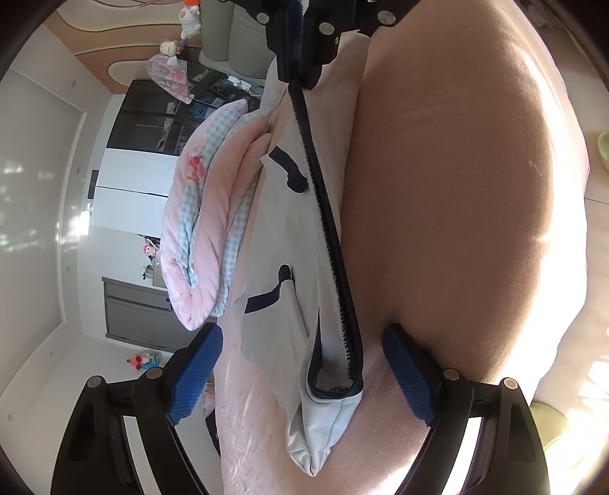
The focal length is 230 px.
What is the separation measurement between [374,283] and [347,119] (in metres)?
0.12

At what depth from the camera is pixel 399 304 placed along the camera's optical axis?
0.11 m

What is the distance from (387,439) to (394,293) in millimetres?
78

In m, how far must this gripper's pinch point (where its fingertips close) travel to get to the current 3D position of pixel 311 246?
0.07

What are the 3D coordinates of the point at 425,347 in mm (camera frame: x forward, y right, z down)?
(86, 54, 37)

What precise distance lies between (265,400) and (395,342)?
10.28 inches

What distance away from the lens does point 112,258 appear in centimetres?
213.8

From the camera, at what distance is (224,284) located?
1001mm

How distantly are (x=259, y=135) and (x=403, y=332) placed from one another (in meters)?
0.86

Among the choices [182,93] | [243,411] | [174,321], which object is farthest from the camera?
[174,321]

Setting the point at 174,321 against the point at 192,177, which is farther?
the point at 174,321

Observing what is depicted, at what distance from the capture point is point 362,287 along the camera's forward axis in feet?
0.44

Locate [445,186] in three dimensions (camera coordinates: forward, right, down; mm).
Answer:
(88, 66, -33)

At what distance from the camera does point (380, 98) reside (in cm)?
14.0

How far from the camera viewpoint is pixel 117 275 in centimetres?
222.7

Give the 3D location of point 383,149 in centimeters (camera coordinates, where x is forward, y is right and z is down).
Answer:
(13.3, 5.3, -7.2)

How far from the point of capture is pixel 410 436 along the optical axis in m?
0.07

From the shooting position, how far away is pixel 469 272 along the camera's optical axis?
0.07 m

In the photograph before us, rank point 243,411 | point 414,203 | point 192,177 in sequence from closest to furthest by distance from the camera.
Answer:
point 414,203, point 243,411, point 192,177

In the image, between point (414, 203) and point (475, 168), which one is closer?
point (475, 168)

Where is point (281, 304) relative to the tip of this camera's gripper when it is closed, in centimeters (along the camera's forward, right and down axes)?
(8.0, -1.8, 0.6)

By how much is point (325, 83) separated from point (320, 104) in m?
0.02

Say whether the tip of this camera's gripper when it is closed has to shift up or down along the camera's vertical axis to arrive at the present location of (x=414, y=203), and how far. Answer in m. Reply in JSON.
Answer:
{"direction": "up", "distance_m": 0.063}

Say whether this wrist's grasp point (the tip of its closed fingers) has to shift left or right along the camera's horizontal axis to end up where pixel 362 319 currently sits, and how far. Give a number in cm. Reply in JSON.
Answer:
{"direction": "right", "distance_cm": 3.6}

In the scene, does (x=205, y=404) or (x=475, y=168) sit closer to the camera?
(x=475, y=168)

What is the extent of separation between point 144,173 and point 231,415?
87.20 inches

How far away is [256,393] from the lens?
13.09 inches
